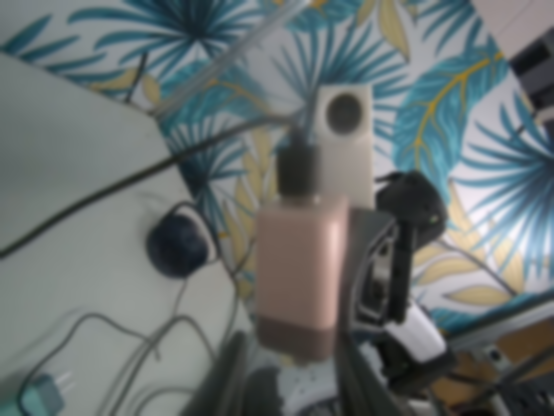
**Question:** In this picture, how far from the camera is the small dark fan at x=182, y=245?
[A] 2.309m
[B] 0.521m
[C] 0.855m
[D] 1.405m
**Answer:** B

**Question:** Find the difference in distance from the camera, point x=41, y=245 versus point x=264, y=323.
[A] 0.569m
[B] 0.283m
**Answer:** B

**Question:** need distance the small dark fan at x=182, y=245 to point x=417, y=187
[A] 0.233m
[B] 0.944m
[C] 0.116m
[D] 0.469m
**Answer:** D

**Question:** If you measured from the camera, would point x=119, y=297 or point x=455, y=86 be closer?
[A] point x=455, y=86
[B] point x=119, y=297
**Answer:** B

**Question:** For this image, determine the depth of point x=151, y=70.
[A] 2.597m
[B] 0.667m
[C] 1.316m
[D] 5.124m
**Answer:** B

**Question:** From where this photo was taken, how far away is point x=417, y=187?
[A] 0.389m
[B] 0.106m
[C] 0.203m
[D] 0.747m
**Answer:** C

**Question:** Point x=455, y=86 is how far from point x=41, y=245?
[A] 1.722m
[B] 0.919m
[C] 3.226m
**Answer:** B

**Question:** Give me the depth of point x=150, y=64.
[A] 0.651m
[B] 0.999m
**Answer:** A

